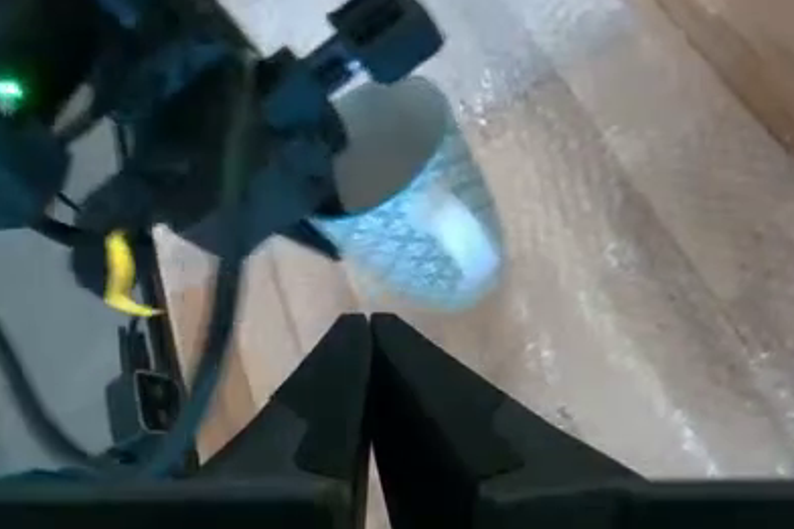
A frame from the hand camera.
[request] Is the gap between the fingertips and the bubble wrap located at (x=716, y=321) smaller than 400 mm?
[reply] yes
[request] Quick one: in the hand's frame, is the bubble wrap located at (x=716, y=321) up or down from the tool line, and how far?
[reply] down: 99 mm
